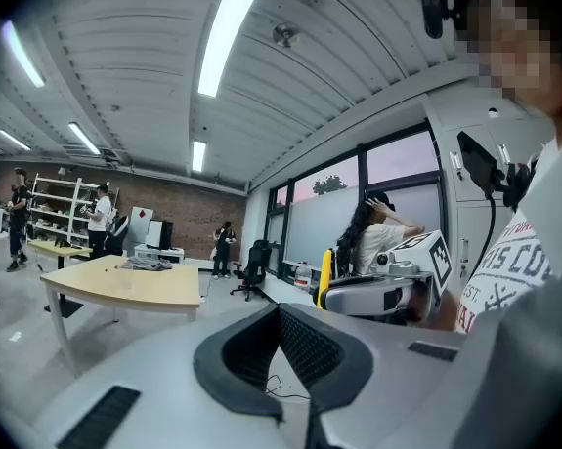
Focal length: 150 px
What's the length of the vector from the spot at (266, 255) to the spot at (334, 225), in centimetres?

About 142.0 cm

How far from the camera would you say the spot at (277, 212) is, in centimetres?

About 372.5 cm

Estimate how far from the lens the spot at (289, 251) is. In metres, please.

About 3.069 m

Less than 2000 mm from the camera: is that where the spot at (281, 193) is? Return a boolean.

False

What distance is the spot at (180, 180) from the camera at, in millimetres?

About 3691 mm

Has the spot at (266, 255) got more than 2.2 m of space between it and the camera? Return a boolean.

True

